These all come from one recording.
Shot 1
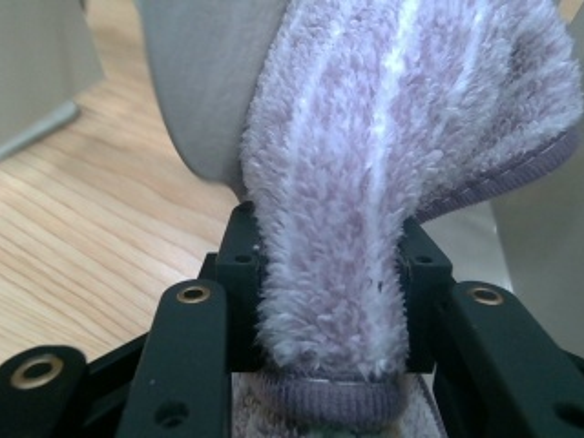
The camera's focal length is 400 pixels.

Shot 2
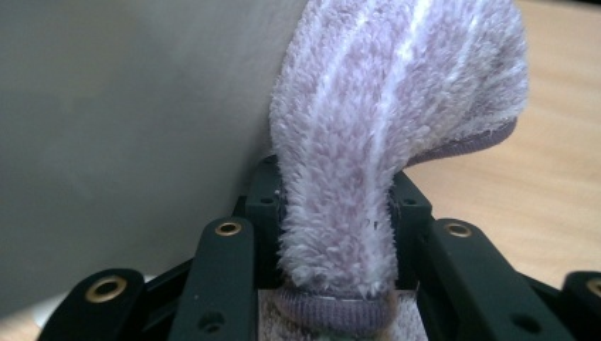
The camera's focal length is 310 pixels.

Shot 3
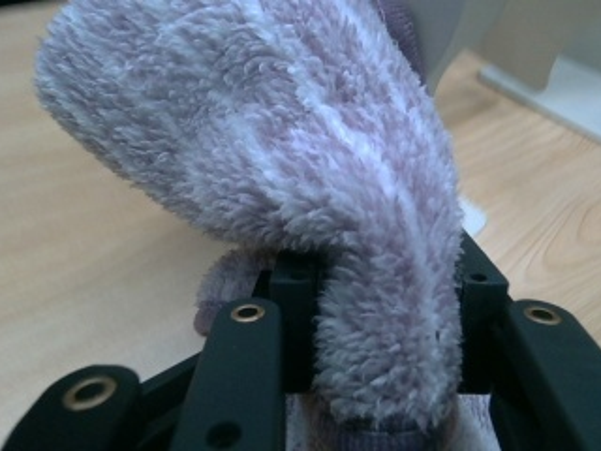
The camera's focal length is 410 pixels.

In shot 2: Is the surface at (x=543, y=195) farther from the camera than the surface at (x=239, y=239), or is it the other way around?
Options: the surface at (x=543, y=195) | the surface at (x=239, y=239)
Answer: the surface at (x=543, y=195)
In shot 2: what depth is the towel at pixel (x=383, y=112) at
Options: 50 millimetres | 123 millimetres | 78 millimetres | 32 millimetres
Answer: 78 millimetres
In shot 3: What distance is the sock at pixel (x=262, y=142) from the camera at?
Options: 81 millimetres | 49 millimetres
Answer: 81 millimetres
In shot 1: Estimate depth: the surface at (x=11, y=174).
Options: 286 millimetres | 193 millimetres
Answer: 193 millimetres
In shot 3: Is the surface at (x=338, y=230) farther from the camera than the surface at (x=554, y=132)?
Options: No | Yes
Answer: No
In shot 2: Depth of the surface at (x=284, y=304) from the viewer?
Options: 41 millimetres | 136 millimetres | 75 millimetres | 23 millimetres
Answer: 75 millimetres
